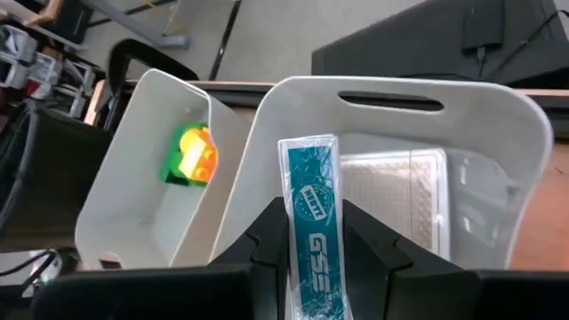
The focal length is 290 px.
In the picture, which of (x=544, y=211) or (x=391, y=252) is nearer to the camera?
(x=391, y=252)

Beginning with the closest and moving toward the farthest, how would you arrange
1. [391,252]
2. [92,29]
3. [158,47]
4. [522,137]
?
[391,252]
[522,137]
[158,47]
[92,29]

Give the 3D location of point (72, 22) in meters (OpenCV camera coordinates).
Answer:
(-2.599, -1.695, 3.462)

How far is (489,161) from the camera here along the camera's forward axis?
0.16 m

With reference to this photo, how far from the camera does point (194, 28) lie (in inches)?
81.96

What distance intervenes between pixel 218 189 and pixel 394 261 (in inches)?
7.45

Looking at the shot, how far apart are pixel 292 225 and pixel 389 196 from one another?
0.11 metres

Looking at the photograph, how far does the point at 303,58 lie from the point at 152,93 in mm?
1202

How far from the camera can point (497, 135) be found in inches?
5.01

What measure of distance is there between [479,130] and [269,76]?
1.44 m

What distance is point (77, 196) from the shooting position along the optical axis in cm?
30.3

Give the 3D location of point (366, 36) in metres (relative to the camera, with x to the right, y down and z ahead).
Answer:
(0.182, -0.283, 0.644)

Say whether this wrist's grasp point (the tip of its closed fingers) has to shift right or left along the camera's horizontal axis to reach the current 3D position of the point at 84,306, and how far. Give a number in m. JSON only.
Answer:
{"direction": "left", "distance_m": 0.036}

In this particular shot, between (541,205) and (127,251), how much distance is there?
346mm

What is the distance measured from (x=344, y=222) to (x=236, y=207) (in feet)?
0.35

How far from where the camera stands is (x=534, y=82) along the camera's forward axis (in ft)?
1.48

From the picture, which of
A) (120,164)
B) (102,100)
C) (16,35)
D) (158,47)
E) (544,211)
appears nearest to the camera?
(544,211)

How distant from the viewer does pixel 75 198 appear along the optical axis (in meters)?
0.30

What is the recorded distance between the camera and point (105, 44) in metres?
3.09

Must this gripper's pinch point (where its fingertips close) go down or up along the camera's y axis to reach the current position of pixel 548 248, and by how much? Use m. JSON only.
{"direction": "down", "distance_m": 0.025}

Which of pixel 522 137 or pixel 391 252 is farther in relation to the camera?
pixel 522 137

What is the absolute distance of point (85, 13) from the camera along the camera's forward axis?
3.59 m

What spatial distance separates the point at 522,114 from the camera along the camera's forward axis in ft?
0.33

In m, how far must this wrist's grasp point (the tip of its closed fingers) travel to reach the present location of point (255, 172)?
0.08

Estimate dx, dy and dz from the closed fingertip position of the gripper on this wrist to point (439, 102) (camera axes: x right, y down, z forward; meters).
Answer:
(0.064, -0.047, 0.030)

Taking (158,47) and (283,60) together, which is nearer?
(283,60)

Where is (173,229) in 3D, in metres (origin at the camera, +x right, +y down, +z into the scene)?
(-0.128, 0.077, 0.326)
